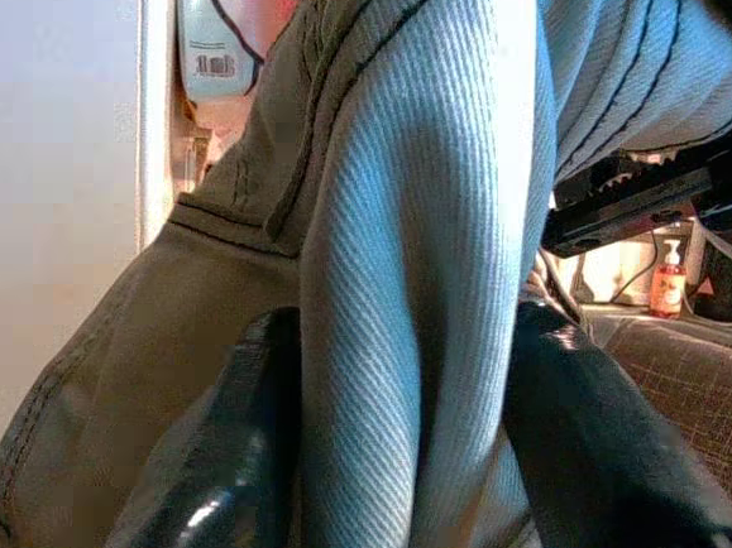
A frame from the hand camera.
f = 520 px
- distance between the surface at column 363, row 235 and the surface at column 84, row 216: 255mm
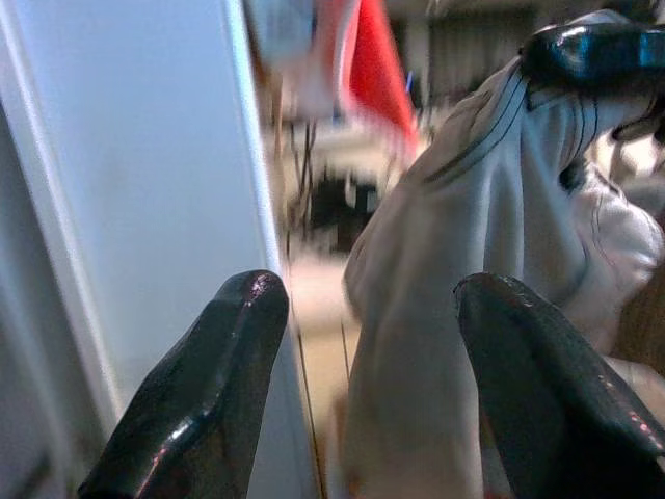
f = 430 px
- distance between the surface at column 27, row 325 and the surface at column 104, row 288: 52mm
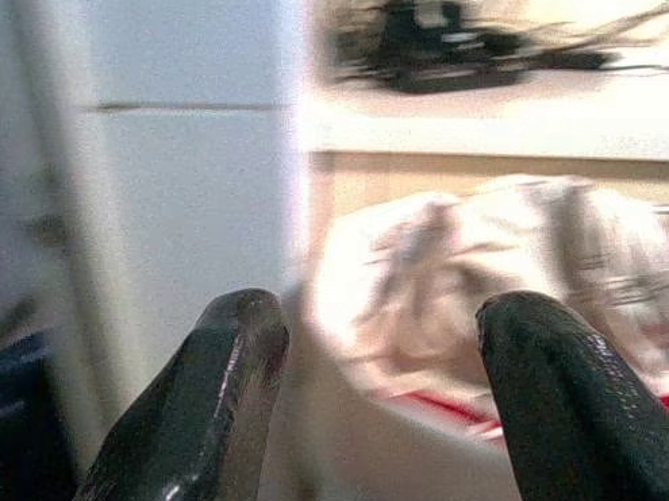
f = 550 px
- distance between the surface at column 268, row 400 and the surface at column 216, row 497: 28mm
